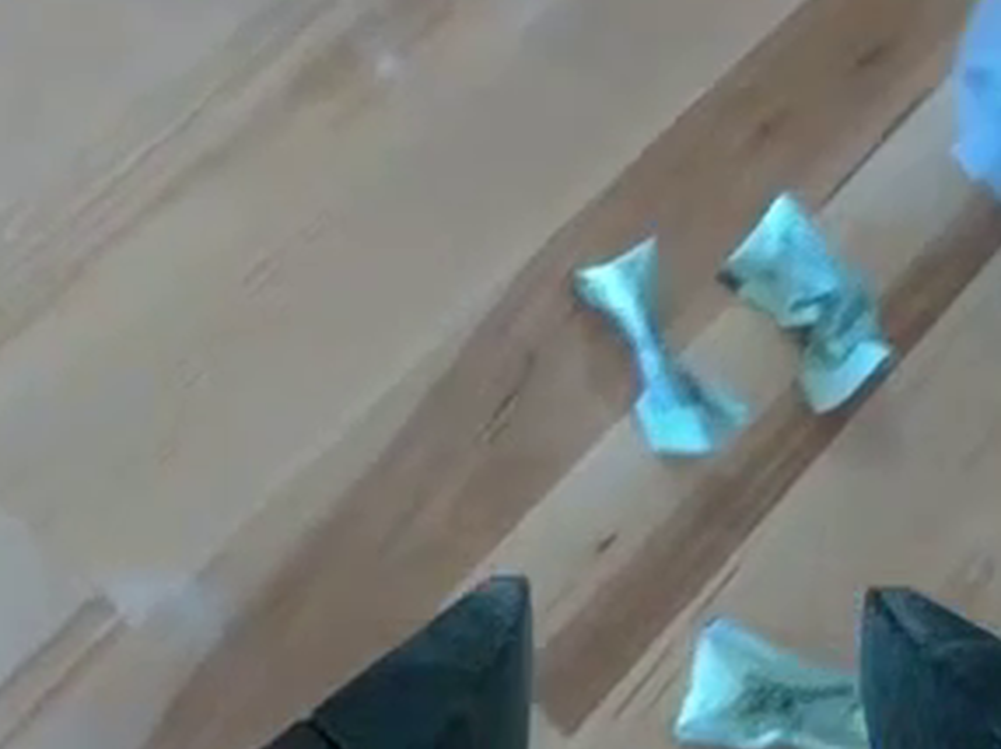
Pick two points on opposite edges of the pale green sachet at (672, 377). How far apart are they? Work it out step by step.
True size ≈ 5.2 cm
Edges: (614, 261), (710, 452)
Size in the image = √((710 - 614)² + (452 - 261)²) = 214 px
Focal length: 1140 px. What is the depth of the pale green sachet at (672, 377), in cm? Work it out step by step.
Distance from the camera = focal length · true size / size in the image = 1140 · 5.2 / 214 = 27.7 cm
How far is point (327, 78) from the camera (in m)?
0.277
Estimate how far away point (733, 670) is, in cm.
27.6
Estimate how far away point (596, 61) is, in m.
0.298
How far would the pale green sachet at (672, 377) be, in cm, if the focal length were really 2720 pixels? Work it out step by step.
Distance from the camera = focal length · true size / size in the image = 2720 · 5.2 / 214 = 66.1 cm
